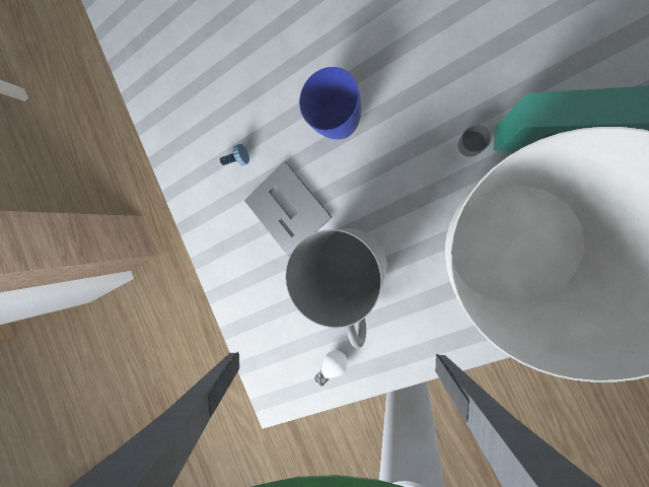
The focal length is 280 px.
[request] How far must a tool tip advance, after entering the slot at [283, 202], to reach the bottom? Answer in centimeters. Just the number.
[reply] 0.6
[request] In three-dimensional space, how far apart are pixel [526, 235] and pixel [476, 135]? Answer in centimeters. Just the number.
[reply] 12.9
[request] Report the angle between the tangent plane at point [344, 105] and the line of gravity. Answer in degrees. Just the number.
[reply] 89
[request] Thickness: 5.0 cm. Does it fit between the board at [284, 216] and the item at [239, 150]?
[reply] No
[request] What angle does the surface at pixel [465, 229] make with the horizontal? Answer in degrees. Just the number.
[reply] 0
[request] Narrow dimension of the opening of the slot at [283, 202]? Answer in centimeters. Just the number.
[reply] 1.4
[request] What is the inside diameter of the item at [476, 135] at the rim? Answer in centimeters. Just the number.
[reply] 2.8
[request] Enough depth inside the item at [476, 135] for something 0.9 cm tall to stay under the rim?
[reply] Yes
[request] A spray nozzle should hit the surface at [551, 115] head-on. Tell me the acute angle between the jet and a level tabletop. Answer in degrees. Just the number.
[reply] 90
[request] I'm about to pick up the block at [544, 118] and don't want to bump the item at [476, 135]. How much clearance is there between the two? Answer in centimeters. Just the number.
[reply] 0.8
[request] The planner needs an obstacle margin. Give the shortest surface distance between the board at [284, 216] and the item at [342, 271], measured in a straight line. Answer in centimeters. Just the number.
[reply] 1.6
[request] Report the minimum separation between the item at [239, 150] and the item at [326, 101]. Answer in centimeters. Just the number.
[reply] 10.8
